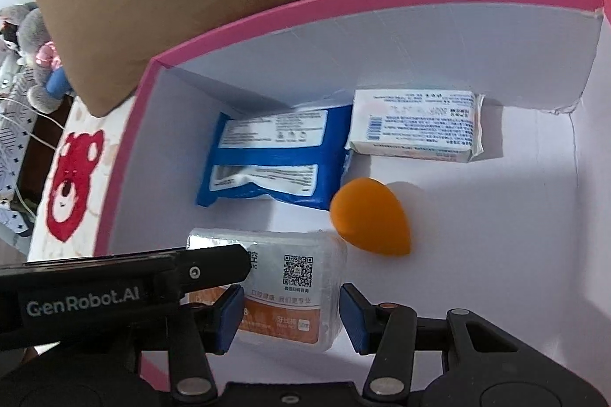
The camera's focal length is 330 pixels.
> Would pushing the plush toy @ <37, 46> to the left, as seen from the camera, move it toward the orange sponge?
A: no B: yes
A
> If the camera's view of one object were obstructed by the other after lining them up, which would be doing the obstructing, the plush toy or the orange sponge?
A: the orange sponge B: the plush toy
A
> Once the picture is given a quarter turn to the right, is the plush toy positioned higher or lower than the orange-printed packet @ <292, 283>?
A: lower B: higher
B
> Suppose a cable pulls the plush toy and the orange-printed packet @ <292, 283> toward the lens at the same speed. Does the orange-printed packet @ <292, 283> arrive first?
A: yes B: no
A
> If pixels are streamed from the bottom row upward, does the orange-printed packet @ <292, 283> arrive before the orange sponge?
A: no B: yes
B
